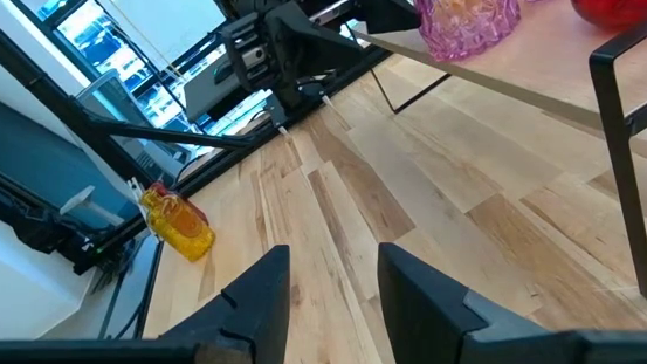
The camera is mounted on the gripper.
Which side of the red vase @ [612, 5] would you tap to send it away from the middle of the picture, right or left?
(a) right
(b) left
(b) left
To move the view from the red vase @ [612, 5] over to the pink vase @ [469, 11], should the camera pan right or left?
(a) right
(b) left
(b) left
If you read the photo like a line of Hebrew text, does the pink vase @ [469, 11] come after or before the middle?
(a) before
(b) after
(a) before
